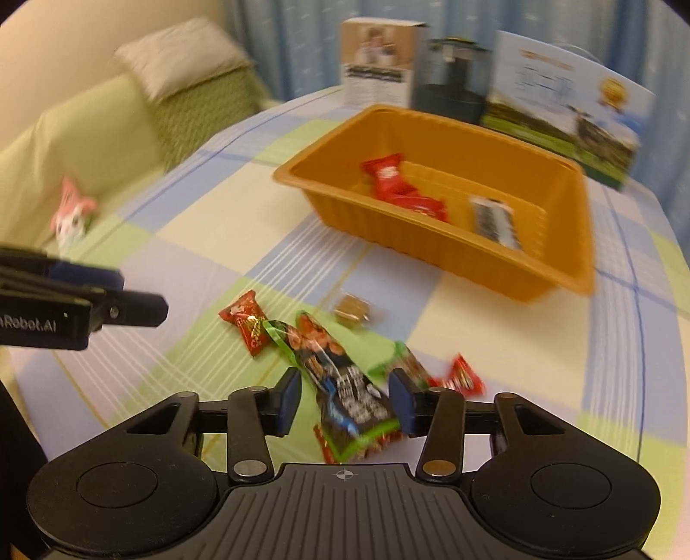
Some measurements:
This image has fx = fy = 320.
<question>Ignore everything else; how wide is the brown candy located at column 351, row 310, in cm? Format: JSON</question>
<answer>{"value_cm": 3}</answer>
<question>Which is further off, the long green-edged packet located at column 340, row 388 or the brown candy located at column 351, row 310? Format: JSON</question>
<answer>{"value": "brown candy"}</answer>
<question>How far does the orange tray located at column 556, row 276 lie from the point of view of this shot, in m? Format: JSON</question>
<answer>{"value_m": 0.18}</answer>
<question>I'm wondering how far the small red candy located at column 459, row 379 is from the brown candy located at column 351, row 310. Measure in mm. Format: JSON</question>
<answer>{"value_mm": 91}</answer>
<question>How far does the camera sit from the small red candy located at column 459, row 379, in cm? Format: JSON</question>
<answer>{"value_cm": 19}</answer>
